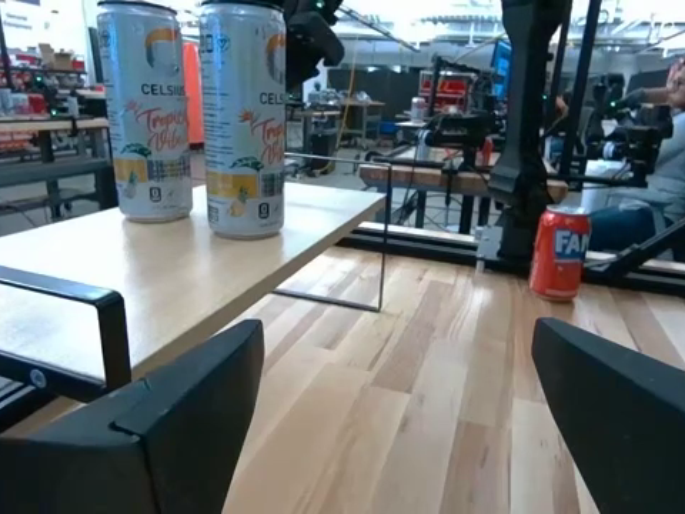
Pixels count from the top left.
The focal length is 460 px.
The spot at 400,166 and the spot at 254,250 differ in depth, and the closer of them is the spot at 254,250.
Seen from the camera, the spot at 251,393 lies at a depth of 3.9 in.
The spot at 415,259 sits 30.1 in from the camera.
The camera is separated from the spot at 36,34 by 164.1 in.
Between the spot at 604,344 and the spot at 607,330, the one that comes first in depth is the spot at 604,344.
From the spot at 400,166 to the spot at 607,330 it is 52.7 in.
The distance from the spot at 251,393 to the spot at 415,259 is 26.9 in.
